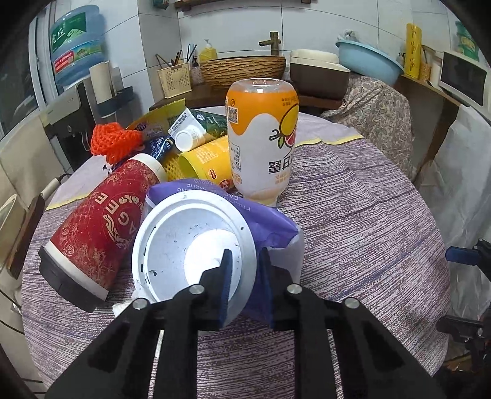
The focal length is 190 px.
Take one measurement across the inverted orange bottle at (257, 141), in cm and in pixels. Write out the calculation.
Actual size ≈ 5.7 cm
Endpoints: (227, 138), (295, 145)
Size in pixels = √((295 - 227)² + (145 - 138)²) = 68 px
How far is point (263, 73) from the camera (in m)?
0.580
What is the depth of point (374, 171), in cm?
27.0
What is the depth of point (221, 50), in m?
0.787
